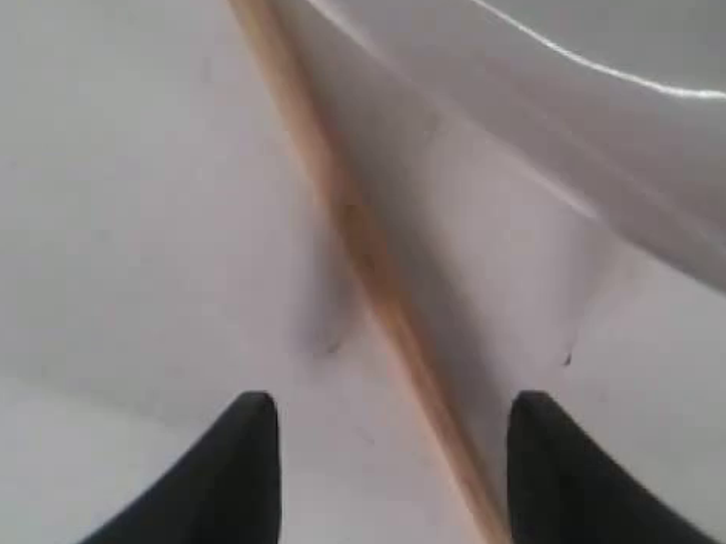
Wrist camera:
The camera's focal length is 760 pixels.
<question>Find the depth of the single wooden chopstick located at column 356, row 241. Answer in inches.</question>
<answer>5.3</answer>
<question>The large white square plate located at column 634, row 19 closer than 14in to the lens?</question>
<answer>yes</answer>
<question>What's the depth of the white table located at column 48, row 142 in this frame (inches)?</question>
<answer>5.2</answer>
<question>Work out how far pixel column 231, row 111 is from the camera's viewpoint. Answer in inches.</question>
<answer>5.3</answer>
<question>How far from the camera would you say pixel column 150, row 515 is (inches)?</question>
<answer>3.3</answer>
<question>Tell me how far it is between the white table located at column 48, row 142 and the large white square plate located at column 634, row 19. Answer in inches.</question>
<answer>4.2</answer>
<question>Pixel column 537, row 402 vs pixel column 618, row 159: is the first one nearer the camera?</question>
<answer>yes</answer>
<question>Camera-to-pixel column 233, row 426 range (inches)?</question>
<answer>4.1</answer>
